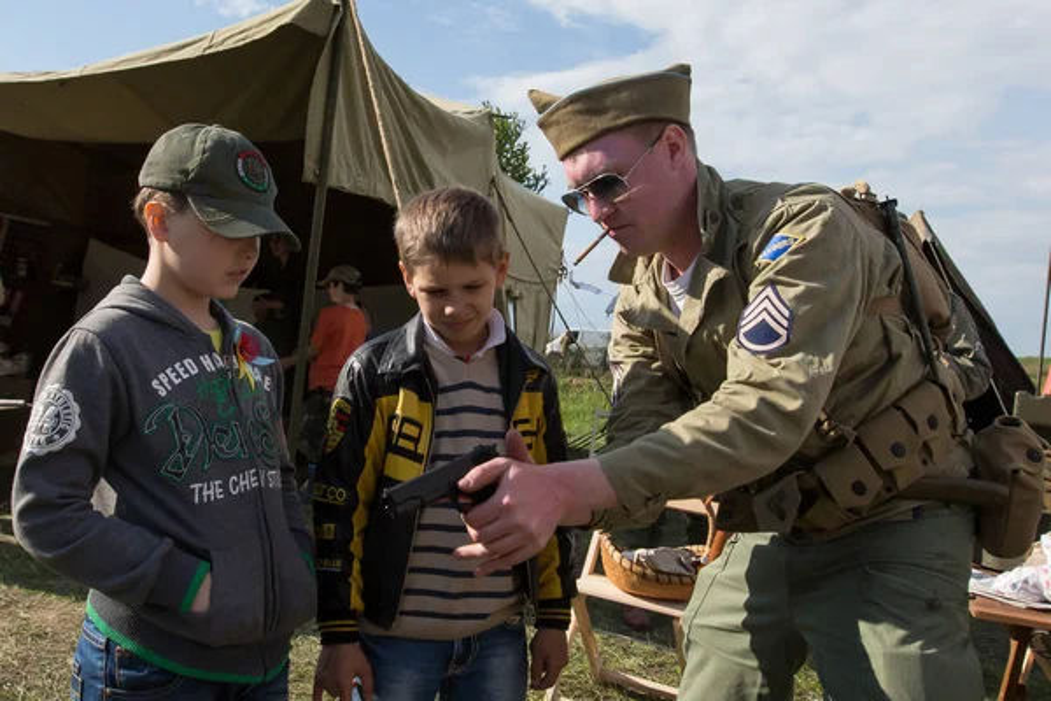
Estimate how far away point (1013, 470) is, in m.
1.764
